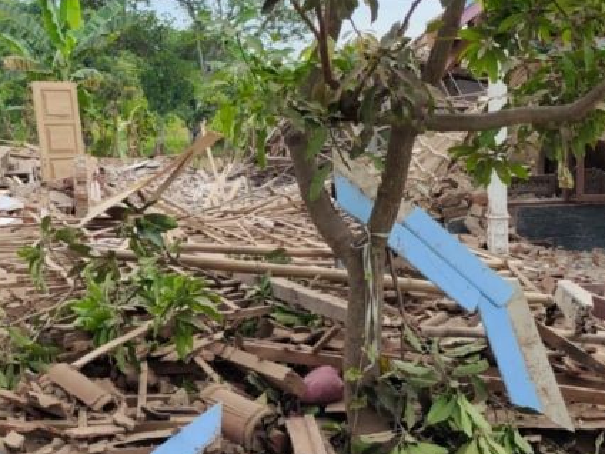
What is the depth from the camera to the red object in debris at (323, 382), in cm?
459.0
